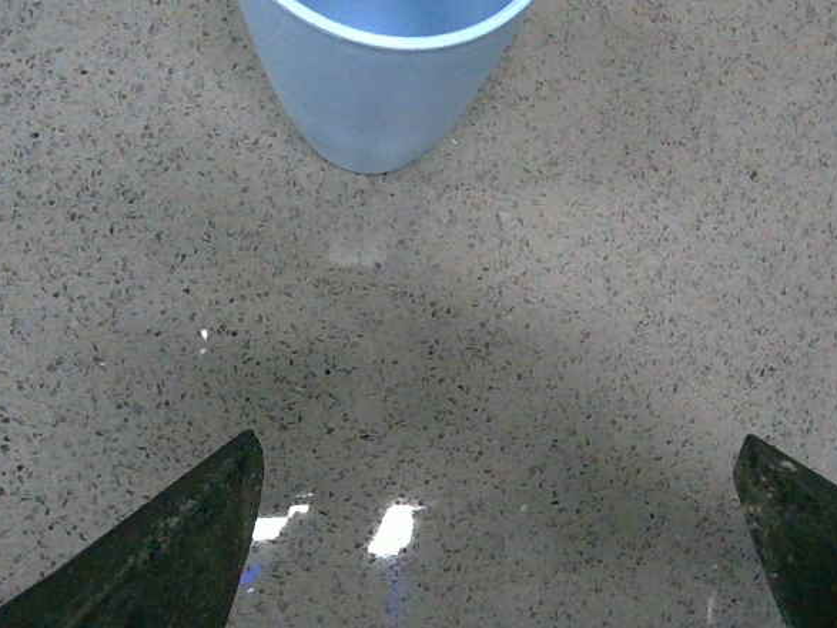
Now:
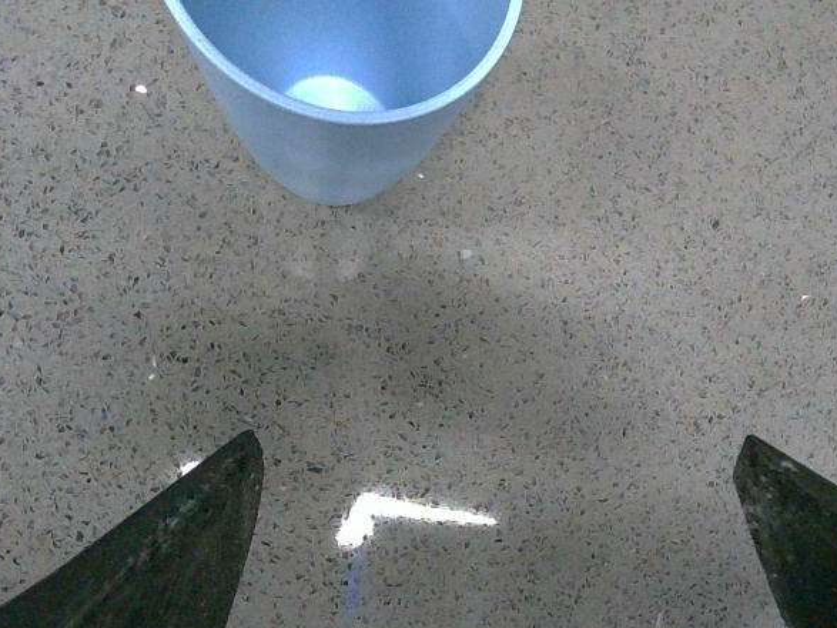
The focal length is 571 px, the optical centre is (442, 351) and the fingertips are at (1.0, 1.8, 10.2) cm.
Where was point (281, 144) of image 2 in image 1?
[318, 87]
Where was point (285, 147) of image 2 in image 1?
[323, 90]
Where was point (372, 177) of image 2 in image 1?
[416, 129]
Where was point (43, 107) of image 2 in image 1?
[88, 95]
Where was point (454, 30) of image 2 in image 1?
out of view
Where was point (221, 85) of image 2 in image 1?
[262, 19]
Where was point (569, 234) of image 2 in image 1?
[606, 192]
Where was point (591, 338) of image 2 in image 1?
[634, 295]
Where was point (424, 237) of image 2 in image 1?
[462, 201]
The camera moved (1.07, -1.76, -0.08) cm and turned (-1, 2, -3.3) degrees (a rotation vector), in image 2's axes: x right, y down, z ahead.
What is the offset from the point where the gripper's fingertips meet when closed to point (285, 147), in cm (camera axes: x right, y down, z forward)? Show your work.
Same point in image 1: (323, 90)
Lens distortion: small
Without the rotation = (323, 90) rotated by (1, -2, 3.3) degrees = (317, 69)
Parallax in y = 69 − 147 = -78 px
Pixels from centre = 69 − 351 = -282 px
Depth = (focal length × move down − pixels from centre × move ahead) ÷ parallax = (571 × (-1.76) − (-282) × (-0.08)) ÷ (-78) = (-1004.96 − 22.56) ÷ (-78) = -1027.52 ÷ (-78) = 13.2 cm
Right of the camera = (x − centre x) × depth ÷ focal length = (285 − 442) × 13.2 ÷ 571 = -3.6 cm
Down from the camera = (y − centre y) × depth ÷ focal length = (147 − 351) × 13.2 ÷ 571 = -4.7 cm
Offset = (right, down, depth) − fingertips = (-3.6, -4.7, 13.2) − (1.0, 1.8, 10.2) = (-4.6, -6.5, 3.0) cm
Is that point where the fingertips would close? no
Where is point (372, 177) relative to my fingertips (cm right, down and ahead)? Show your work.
Same point in image 1: (416, 129)
Lens distortion: small
Without the rotation = (416, 129) rotated by (1, -2, 3.3) degrees = (409, 115)
Parallax in y = 115 − 177 = -62 px
Pixels from centre = 115 − 351 = -236 px
Depth = (focal length × move down − pixels from centre × move ahead) ÷ parallax = (571 × (-1.76) − (-236) × (-0.08)) ÷ (-62) = (-1004.96 − 18.88) ÷ (-62) = -1023.84 ÷ (-62) = 16.5 cm
Right of the camera = (x − centre x) × depth ÷ focal length = (372 − 442) × 16.5 ÷ 571 = -2.0 cm
Down from the camera = (y − centre y) × depth ÷ focal length = (177 − 351) × 16.5 ÷ 571 = -5.0 cm
Offset = (right, down, depth) − fingertips = (-2.0, -5.0, 16.5) − (1.0, 1.8, 10.2) = (-3.0, -6.8, 6.3) cm
Is that point where the fingertips would close? no
